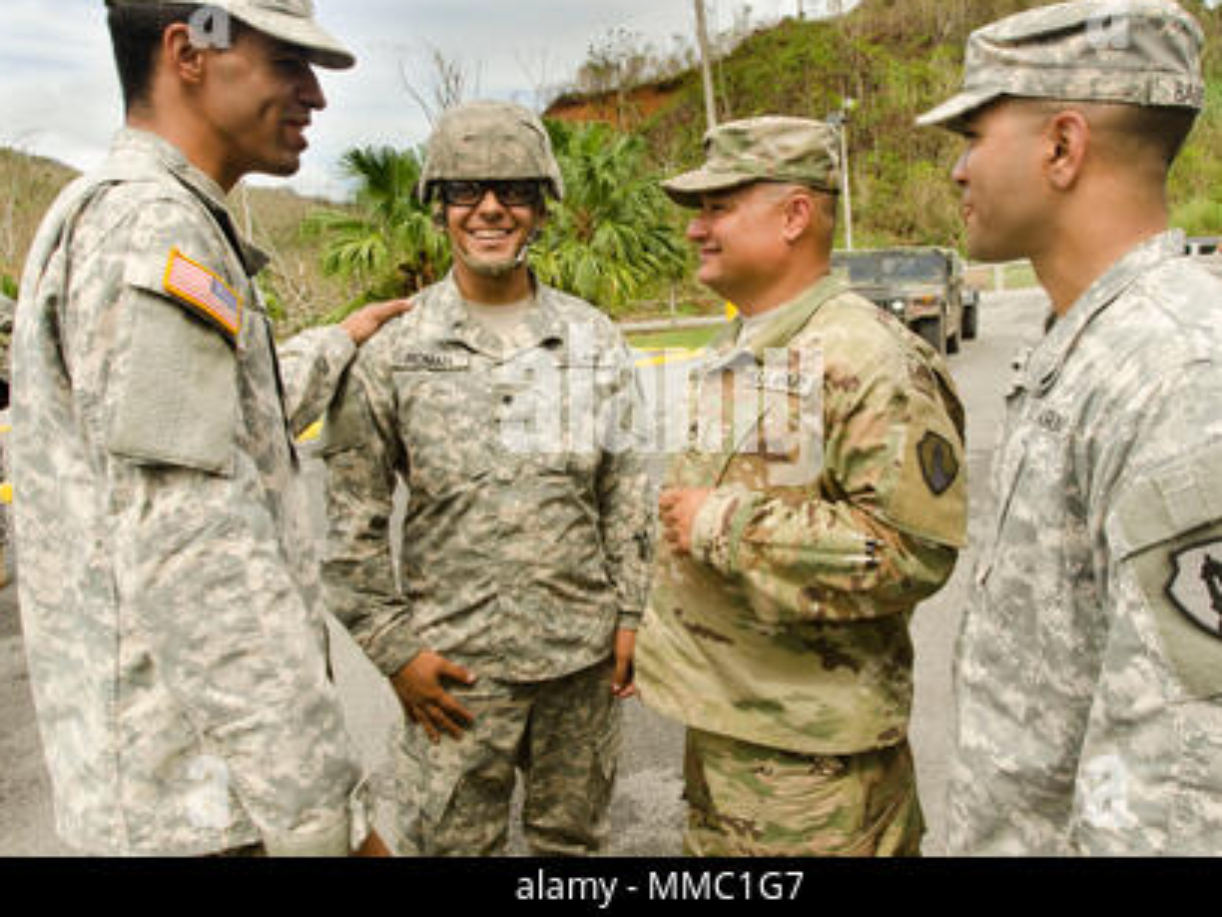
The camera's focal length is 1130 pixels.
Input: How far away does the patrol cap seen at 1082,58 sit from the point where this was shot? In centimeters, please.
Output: About 116.1 cm.
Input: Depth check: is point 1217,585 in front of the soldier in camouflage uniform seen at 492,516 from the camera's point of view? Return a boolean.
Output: True
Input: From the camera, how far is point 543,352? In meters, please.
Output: About 1.802 m from the camera.
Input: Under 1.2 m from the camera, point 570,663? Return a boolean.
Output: False
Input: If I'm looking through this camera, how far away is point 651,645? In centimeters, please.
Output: Roughly 159.2 cm from the viewpoint.
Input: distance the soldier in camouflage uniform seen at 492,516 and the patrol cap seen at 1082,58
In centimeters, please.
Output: The distance is about 102.4 cm.
